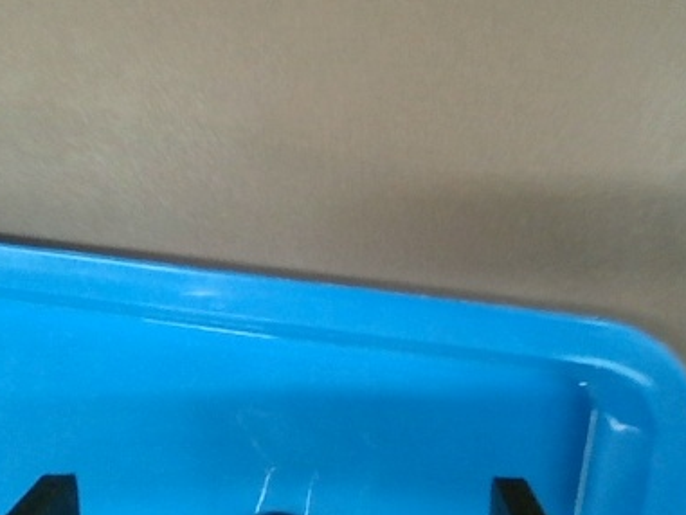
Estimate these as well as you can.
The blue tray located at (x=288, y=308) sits 21 cm from the camera.
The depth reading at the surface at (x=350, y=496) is 25 cm.
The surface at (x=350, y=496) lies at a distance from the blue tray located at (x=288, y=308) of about 8 cm.
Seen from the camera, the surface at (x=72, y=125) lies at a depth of 24 cm.
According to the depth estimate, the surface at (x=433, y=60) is 23 cm from the camera.
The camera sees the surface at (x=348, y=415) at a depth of 24 cm.
